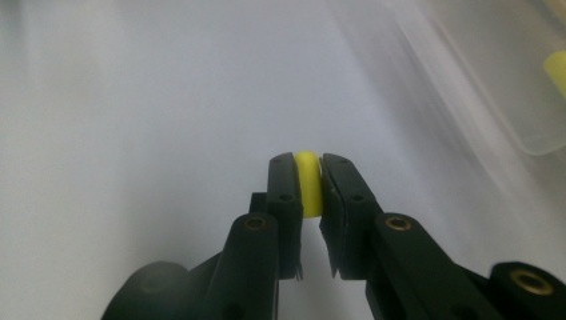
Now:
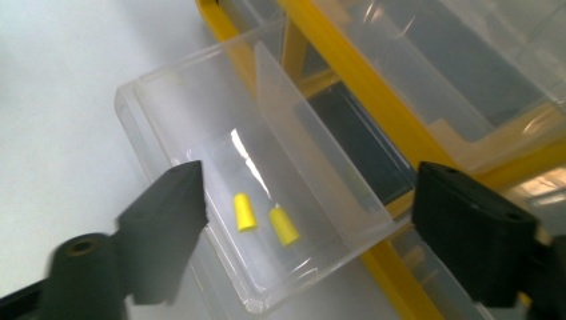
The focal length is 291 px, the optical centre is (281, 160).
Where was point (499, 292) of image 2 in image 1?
on the gripper
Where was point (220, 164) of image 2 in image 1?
[442, 25]
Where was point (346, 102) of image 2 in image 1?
out of view
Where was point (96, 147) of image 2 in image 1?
out of view
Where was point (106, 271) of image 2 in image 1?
on the gripper
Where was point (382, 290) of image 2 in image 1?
out of view
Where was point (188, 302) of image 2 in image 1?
[399, 162]
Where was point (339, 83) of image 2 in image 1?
out of view
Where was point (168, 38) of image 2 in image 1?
out of view
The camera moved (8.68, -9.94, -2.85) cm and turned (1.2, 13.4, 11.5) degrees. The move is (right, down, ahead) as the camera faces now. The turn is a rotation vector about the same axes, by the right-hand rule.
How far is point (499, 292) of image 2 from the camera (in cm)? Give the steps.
In image 1: it moves with the camera, so can't triangulate
Depth by eye ≈ 6.4 cm
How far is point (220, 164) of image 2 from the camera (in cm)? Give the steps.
In image 1: (442, 25)
Lens distortion: small
Corrected for the turn = (442, 25) rotated by (-1.2, -13.4, -11.5) degrees = (336, 23)
Shift in y = 23 - 164 = -141 px
Pixels from centre = 23 - 160 = -137 px
Depth = (focal length · move down - pixels from centre · move ahead) / shift = (291 · (-9.94) - (-137) · (-2.85)) / (-141) = (-2892.54 - 390.45) / (-141) = -3282.99 / (-141) = 23.3 cm
